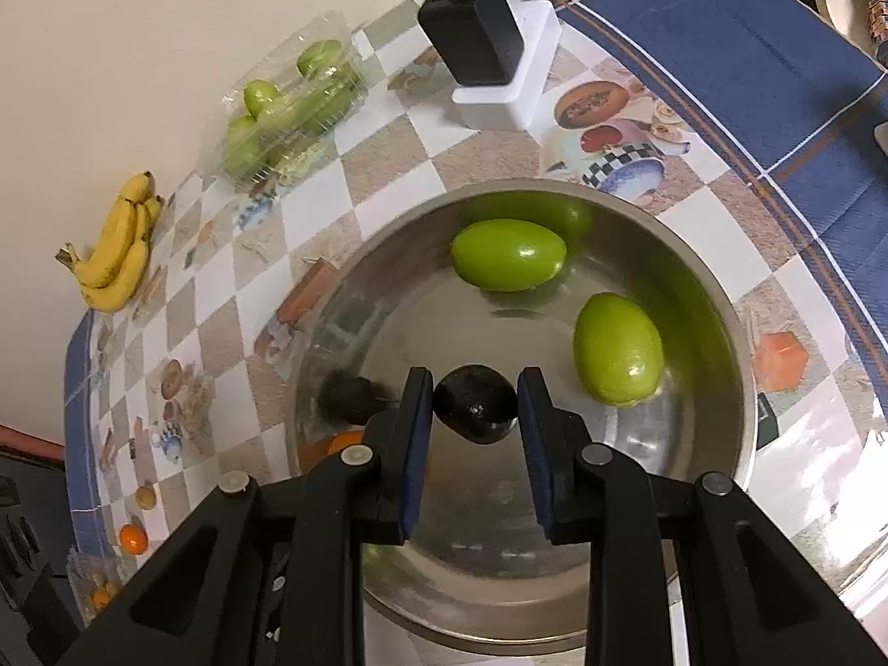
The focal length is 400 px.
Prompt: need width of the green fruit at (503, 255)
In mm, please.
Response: 36 millimeters

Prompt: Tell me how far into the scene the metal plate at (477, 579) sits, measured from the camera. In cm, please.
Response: 16.7 centimeters

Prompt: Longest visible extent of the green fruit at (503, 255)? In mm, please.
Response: 57 millimeters

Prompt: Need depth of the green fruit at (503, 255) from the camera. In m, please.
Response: 0.194 meters

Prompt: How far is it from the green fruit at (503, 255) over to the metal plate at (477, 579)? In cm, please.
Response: 17.0 centimeters

